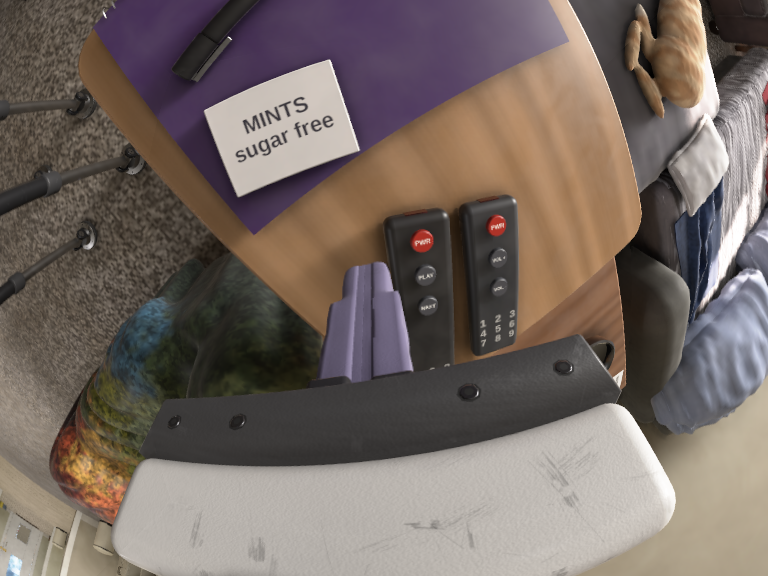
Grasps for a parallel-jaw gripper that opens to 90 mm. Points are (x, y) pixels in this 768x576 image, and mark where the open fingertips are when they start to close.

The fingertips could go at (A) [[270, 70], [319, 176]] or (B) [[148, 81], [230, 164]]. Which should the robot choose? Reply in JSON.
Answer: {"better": "A", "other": "finger_hits_object"}

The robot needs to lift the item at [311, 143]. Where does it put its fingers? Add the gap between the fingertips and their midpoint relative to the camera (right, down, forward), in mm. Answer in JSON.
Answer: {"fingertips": [[261, 68], [304, 187]], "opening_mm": 82, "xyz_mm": [-62, -97, 167]}

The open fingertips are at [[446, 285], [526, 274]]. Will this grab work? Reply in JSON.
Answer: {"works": true}

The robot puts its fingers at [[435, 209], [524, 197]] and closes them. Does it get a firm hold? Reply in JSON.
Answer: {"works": false, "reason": "off_balance"}

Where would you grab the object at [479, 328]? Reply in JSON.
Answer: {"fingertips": [[452, 290], [522, 269]]}

